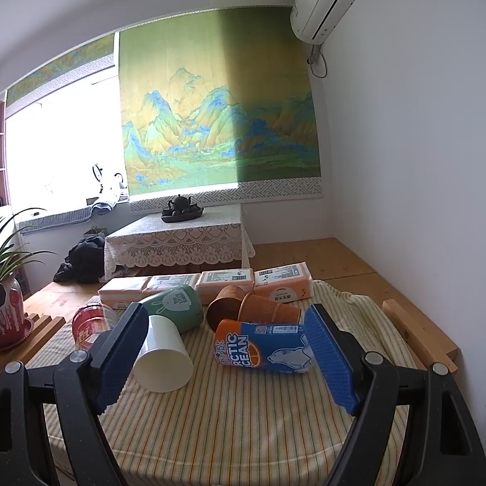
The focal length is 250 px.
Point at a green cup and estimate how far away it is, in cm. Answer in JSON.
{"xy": [180, 303], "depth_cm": 38.4}
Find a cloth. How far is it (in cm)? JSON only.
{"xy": [216, 237], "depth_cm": 116.6}
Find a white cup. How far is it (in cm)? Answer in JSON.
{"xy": [162, 366], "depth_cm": 26.5}
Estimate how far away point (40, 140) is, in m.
2.389
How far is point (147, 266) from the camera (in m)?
1.243
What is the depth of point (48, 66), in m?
1.499
